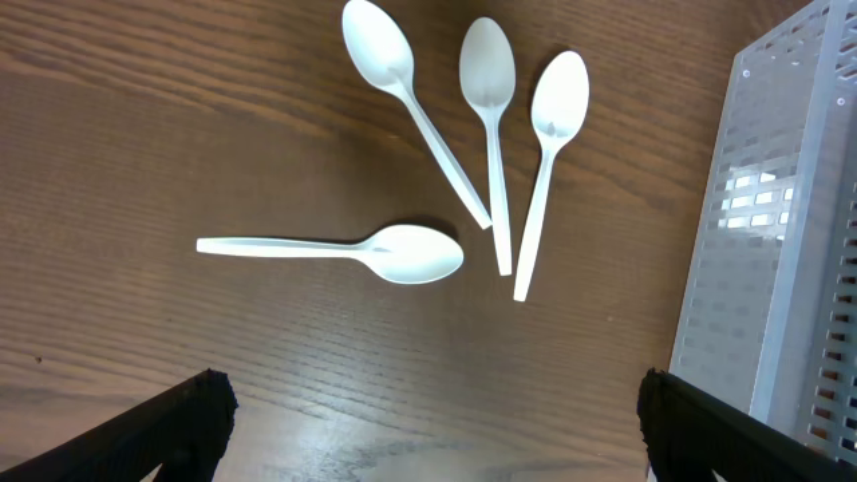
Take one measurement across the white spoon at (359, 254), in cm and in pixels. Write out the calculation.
Real size ~ 15.0 cm
Edges: (228, 254), (462, 254)
Size in the image = 462 - 228 = 234 px
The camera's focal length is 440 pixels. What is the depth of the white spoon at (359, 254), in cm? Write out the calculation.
Depth = focal length * real size / size in the image = 440 * 15.0 / 234 = 28.2 cm
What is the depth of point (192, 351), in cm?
27.4
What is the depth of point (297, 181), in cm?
28.3
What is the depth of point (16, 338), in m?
0.26
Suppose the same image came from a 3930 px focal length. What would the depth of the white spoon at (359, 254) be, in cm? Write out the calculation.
Depth = focal length * real size / size in the image = 3930 * 15.0 / 234 = 251.9 cm
